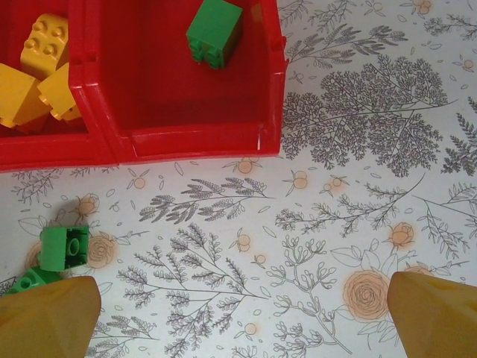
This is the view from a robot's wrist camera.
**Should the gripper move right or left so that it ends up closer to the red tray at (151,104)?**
Left

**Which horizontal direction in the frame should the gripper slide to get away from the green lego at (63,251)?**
Right

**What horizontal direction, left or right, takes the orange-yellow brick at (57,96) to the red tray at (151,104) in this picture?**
Right

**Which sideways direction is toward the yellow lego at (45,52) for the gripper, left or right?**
Left

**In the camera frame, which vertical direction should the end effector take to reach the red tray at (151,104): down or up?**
Up

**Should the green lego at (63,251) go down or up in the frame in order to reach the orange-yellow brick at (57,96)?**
Up

